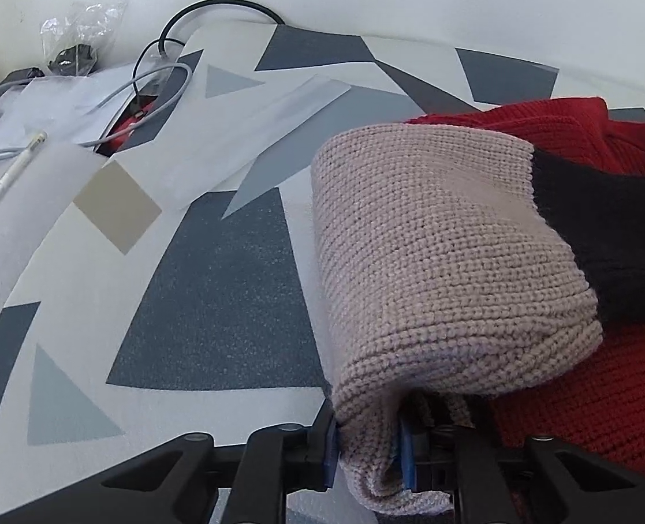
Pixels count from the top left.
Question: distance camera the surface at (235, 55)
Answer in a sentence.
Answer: As far as I can tell, the surface at (235, 55) is 38 cm from the camera.

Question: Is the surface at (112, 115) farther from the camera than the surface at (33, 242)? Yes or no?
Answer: Yes

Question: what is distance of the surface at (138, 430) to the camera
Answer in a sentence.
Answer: The distance from the camera to the surface at (138, 430) is 17 cm.

